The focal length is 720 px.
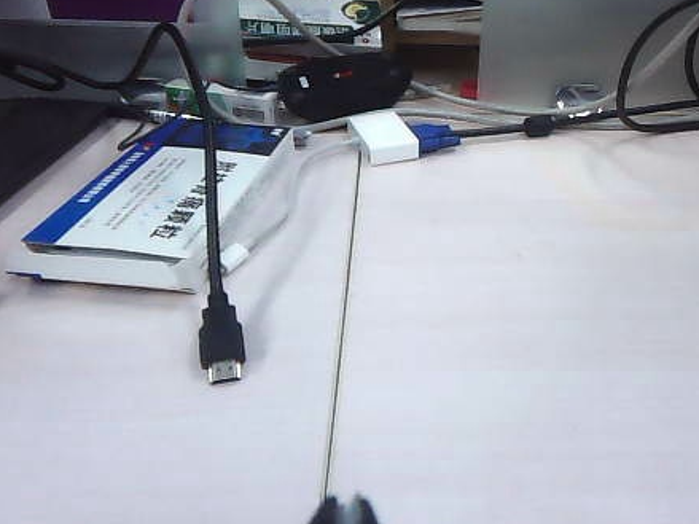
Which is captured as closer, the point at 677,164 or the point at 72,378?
the point at 72,378

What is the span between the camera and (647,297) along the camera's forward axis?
39.0 centimetres

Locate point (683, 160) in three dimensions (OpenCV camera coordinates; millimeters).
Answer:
(258, -79, 537)

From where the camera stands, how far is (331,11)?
0.657 m

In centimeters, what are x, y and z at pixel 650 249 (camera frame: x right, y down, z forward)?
(18.5, -0.8, 43.2)

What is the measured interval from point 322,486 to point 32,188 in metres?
0.337

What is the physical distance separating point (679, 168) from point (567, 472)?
321 millimetres

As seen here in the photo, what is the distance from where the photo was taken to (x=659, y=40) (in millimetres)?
567

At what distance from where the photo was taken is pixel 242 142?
20.75 inches

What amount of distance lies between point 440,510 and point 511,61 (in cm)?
42.9

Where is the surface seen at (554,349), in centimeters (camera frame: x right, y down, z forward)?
(10.3, 4.4, 35.7)

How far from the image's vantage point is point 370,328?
0.377 m

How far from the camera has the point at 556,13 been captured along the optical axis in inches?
22.60

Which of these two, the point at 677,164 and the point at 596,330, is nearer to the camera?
the point at 596,330

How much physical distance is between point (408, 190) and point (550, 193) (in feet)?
0.329

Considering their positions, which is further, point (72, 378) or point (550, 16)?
point (550, 16)

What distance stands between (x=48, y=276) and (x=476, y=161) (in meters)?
0.304

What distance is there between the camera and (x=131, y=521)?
28.6 centimetres

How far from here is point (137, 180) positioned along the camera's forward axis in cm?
47.8

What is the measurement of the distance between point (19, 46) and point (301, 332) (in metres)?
0.396

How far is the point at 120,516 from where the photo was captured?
0.289 meters

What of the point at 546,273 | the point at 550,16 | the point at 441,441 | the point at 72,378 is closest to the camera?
the point at 441,441

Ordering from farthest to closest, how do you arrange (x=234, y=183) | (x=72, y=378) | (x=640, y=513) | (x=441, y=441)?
1. (x=234, y=183)
2. (x=72, y=378)
3. (x=441, y=441)
4. (x=640, y=513)
